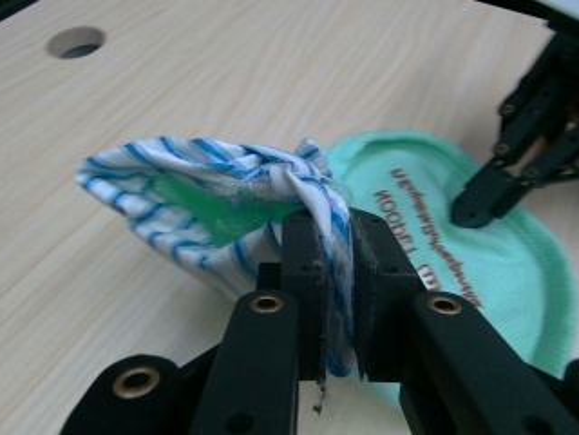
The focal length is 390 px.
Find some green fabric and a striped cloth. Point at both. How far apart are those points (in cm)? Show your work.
Green fabric: pixel (498, 263), depth ≈ 22.7 cm
Striped cloth: pixel (236, 171), depth ≈ 11.7 cm
Difference across the image ≈ 14.1 cm
Depth difference = 22.7 - 11.7 = 11.0 cm
Straight-line distance = √(difference across the image² + depth difference²) = √(14.1² + 11.0²) = 17.9 cm
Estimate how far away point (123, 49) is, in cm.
33.6
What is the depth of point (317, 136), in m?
0.28
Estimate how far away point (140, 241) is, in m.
0.23
